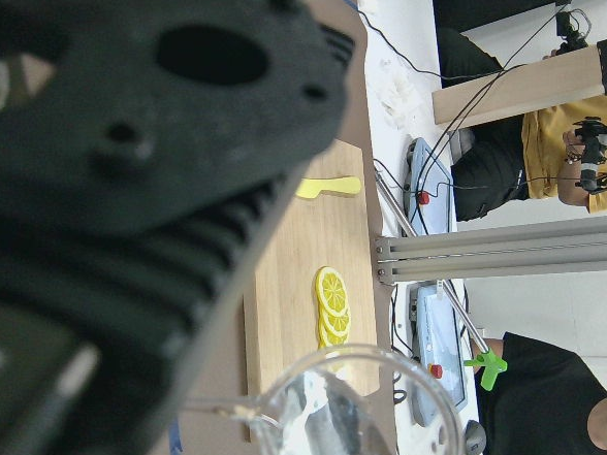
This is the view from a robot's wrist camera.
<question>Estimate the camera's range to the spot at pixel (x=80, y=104). (Unit: cm)</question>
<answer>6.2 centimeters</answer>
<question>ok so the spot at pixel (x=568, y=344) and the spot at pixel (x=52, y=344), which one is further away from the camera in this shot</question>
<answer>The spot at pixel (x=568, y=344)</answer>
<question>Of the spot at pixel (x=227, y=143) and the spot at pixel (x=597, y=328), which lies nearer to the camera?</question>
<answer>The spot at pixel (x=227, y=143)</answer>
<question>which is deeper the spot at pixel (x=353, y=307) or the spot at pixel (x=426, y=130)</question>
<answer>The spot at pixel (x=426, y=130)</answer>
<question>Using depth, how far is the spot at pixel (x=52, y=344) from the spot at pixel (x=353, y=307) (cm)?</question>
<answer>55.5 centimeters</answer>
